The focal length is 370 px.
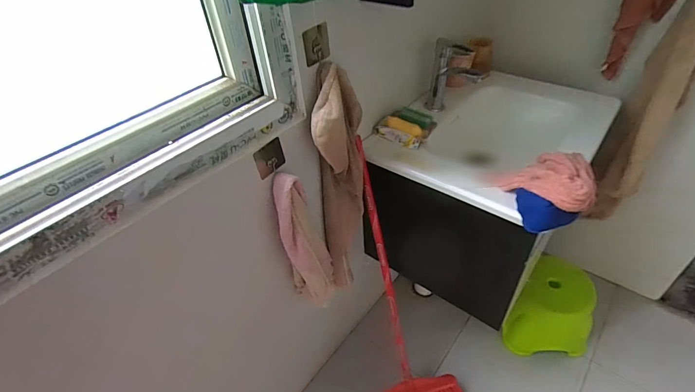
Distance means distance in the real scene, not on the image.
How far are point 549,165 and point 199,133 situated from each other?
664mm

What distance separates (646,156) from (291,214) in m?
0.99

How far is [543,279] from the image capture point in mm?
1229

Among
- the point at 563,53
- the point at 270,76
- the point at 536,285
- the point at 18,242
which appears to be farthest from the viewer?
the point at 536,285

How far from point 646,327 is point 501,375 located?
0.50m

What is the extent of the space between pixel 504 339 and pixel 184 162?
1.20 metres

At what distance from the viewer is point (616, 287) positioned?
140.5 centimetres

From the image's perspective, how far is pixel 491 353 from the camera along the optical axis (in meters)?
1.29

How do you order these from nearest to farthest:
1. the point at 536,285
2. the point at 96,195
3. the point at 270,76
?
1. the point at 96,195
2. the point at 270,76
3. the point at 536,285

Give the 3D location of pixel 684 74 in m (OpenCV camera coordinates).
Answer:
(0.802, -0.288, 0.893)

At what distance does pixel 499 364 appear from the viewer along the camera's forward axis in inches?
49.90

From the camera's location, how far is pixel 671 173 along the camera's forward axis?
41.68 inches

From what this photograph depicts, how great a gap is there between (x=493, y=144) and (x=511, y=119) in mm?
82

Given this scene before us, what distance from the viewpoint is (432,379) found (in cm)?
116.0

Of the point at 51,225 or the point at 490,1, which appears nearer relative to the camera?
the point at 51,225

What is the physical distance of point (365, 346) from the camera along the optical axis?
4.428ft

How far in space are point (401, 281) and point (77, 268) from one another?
112.4 centimetres

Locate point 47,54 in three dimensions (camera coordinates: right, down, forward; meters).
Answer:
(-0.694, -0.327, 0.868)

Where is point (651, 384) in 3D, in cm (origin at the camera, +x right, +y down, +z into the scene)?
(92.7, 57.3, 114.2)

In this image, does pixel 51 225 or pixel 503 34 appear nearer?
pixel 51 225

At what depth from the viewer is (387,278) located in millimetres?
1035

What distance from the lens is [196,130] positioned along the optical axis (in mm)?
643

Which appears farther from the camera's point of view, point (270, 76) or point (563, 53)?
point (563, 53)
